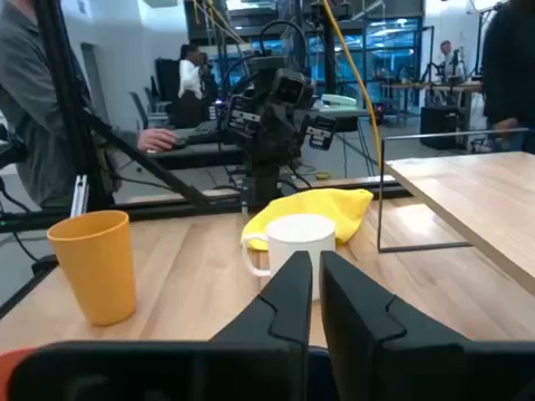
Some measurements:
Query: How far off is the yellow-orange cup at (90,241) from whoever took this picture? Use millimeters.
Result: Approximately 383 mm.
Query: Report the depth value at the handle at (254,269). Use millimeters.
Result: About 507 mm.
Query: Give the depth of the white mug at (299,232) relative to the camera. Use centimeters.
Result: The camera is 43.7 cm from the white mug at (299,232).
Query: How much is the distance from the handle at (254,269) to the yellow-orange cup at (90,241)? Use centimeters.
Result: 21.3 cm or so.
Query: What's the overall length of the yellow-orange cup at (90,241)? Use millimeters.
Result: 136 mm, roughly.
